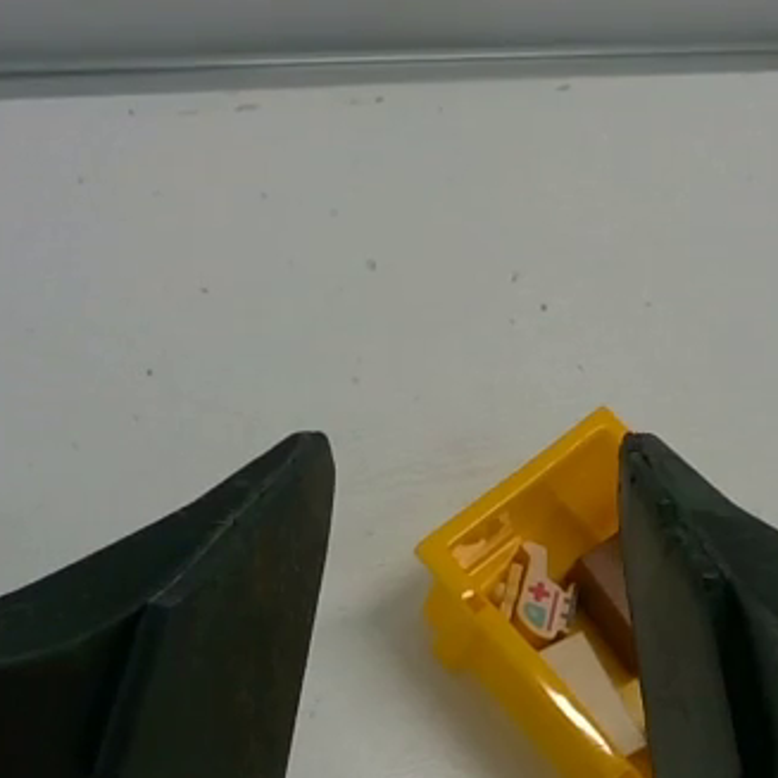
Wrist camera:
Compute the lateral displacement of the small yellow plastic bin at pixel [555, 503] from the center of the fingertips. No need to be exact. Spell it out.
Three centimetres right
how far in front of the tool tip is the small yellow plastic bin, along the approach
No need to be exact. Spell it out.
Fourteen centimetres
